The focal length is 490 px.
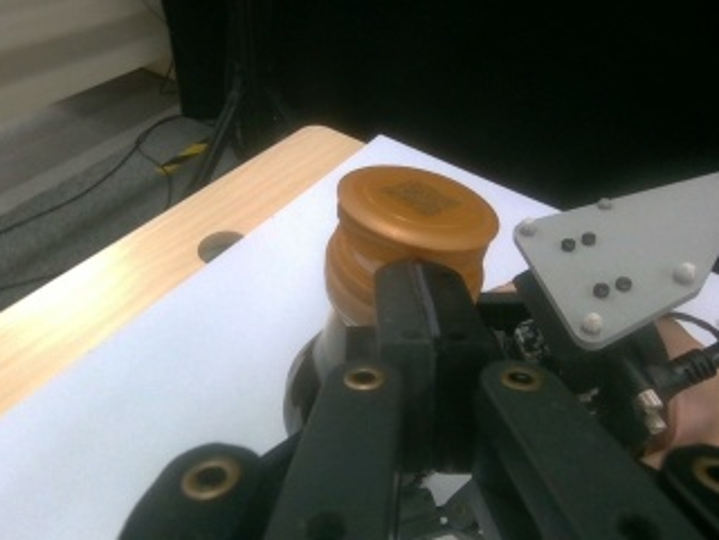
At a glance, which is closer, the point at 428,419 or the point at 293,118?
the point at 428,419

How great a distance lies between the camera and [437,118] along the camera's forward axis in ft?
3.248

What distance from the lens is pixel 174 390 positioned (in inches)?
13.31

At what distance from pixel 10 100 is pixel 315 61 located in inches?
32.35

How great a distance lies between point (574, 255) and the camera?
15.5 cm

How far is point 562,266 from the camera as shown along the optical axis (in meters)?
0.153

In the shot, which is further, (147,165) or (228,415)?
(147,165)

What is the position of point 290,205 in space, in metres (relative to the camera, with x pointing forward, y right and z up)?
(0.491, -0.069, 0.064)

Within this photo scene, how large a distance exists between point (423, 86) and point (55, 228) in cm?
110.2

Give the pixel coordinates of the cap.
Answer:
(410, 219)

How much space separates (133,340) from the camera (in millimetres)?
362

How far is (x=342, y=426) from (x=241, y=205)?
47.7cm

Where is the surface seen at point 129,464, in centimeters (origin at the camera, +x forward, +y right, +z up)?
(30.0, -14.2, -12.0)

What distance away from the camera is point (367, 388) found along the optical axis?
69mm

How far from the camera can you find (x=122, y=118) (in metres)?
1.808

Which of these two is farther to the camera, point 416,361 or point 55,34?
point 55,34

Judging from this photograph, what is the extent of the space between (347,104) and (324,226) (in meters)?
0.771

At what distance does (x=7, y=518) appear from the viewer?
0.273 metres
